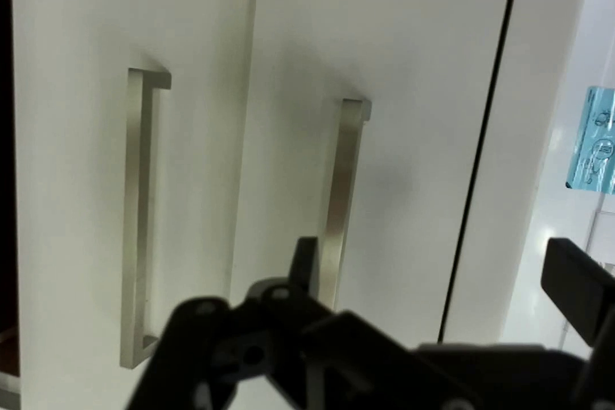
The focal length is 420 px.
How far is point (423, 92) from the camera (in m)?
0.26
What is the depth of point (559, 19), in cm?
23.8
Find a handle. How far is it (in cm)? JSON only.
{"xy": [144, 80], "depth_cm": 30.1}
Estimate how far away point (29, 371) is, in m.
0.42
